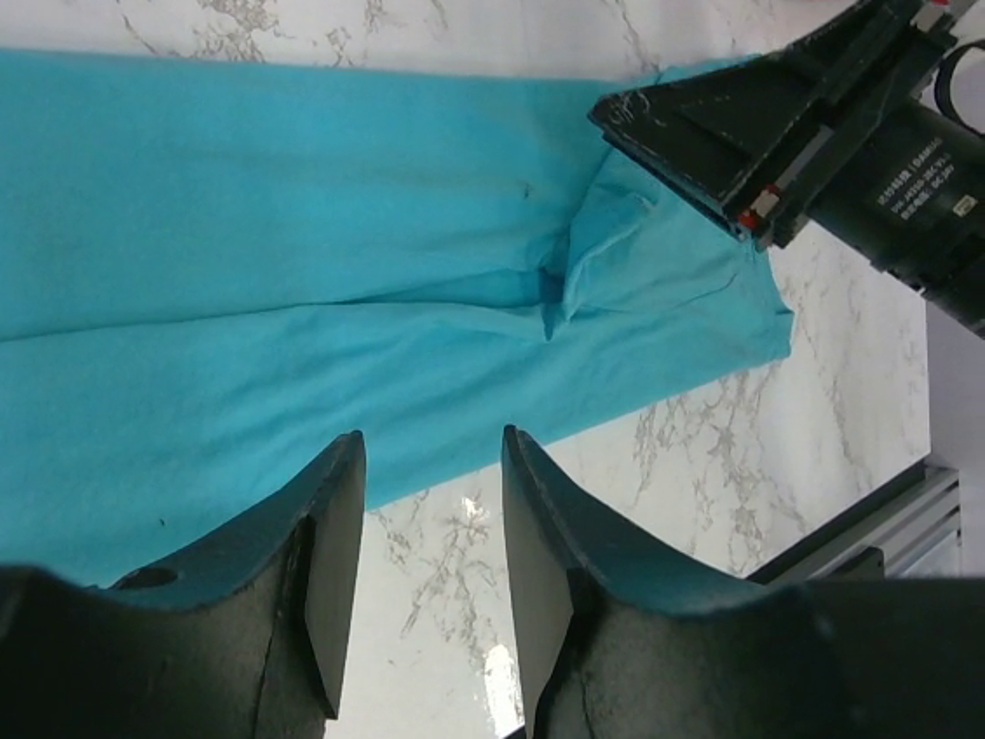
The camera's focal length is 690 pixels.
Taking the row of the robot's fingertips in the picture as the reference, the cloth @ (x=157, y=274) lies above it.
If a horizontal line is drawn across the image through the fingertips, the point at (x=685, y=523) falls below it.
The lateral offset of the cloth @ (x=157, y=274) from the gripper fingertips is 11.1 cm to the left.
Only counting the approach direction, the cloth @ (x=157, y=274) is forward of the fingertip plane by 12.2 cm.
